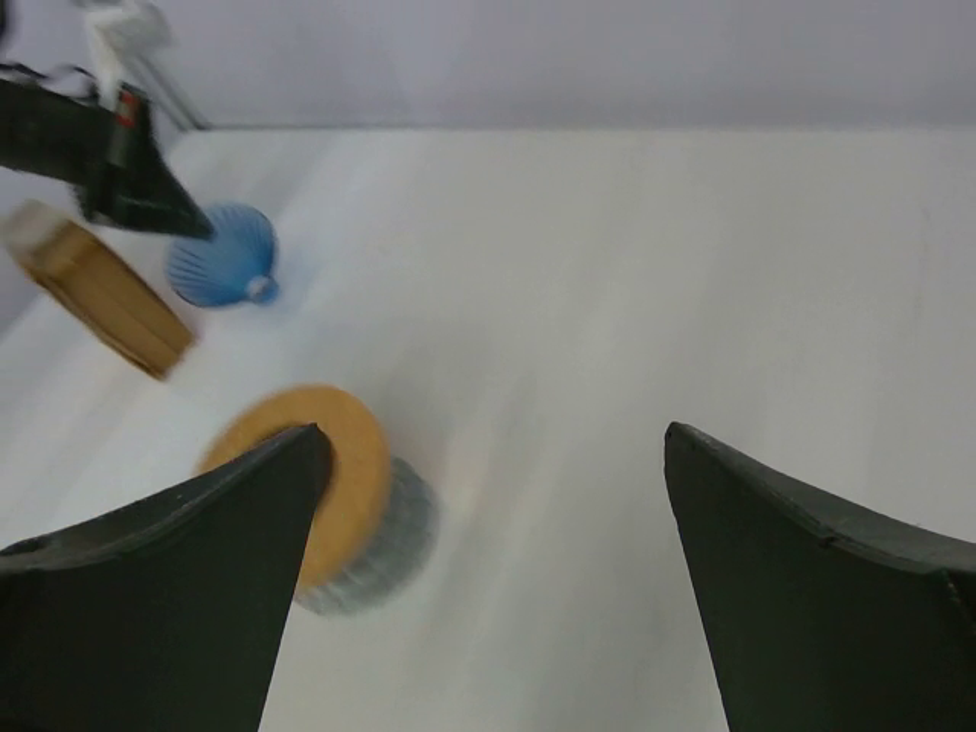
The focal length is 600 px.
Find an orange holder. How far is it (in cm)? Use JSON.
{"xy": [101, 293], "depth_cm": 52.2}
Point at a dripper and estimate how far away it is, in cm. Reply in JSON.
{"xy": [221, 256], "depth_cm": 51.2}
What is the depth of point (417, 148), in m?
0.634
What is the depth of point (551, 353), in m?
0.435
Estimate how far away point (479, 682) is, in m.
0.327
